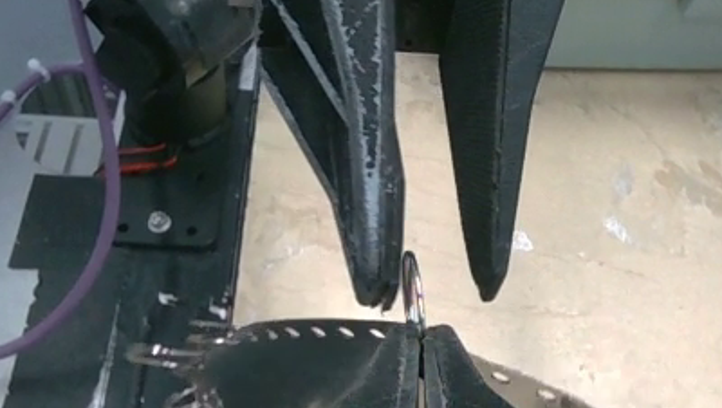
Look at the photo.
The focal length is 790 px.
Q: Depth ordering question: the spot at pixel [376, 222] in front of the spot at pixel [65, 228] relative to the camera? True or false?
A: True
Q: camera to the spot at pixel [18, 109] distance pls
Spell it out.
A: Fifty-three centimetres
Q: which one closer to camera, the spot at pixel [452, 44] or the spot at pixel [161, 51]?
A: The spot at pixel [452, 44]
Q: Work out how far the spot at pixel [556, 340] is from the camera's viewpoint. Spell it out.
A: Forty-eight centimetres
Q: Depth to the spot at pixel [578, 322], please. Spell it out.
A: Forty-eight centimetres
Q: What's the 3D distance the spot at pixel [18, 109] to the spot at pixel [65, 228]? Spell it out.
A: Ten centimetres
